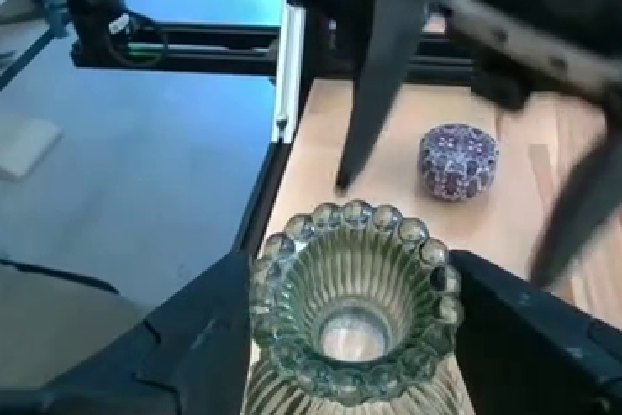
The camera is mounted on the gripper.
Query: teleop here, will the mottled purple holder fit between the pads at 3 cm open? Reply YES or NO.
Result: NO
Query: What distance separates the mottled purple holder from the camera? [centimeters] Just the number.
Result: 43.2
